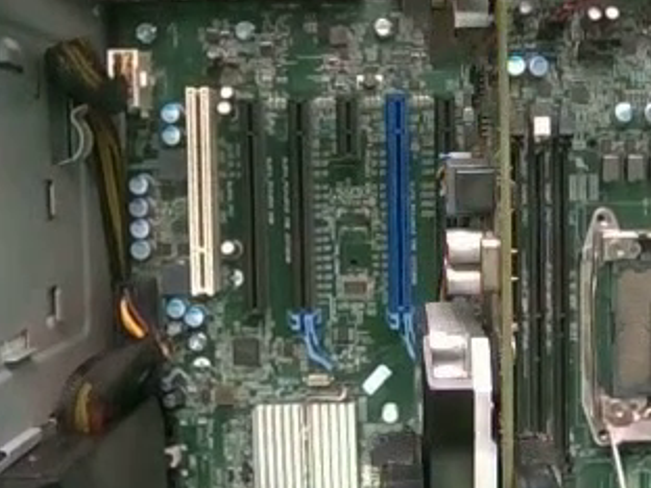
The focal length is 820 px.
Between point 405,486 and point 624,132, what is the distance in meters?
0.251

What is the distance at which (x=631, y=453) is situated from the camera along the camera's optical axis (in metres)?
0.348

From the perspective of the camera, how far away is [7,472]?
258mm

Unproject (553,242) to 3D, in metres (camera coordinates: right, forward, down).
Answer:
(0.097, 0.342, 0.000)

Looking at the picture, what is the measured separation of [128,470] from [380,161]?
0.154m

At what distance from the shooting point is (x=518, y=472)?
0.134 m

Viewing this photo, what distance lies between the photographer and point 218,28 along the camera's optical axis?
1.149ft

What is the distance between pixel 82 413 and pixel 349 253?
0.400 ft

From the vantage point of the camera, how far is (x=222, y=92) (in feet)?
1.122

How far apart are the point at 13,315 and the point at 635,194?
24.3 cm

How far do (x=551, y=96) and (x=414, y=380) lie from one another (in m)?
0.135

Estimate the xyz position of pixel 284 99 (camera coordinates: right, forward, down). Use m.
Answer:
(-0.017, 0.350, -0.061)

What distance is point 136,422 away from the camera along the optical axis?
0.318m

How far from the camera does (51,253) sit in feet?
0.999

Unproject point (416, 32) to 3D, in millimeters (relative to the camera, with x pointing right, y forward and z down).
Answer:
(39, 342, -90)

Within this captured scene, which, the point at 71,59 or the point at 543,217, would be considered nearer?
the point at 71,59

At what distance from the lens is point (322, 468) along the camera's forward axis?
35.7 centimetres

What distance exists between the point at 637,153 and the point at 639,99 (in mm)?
23

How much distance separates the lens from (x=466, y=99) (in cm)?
34.2
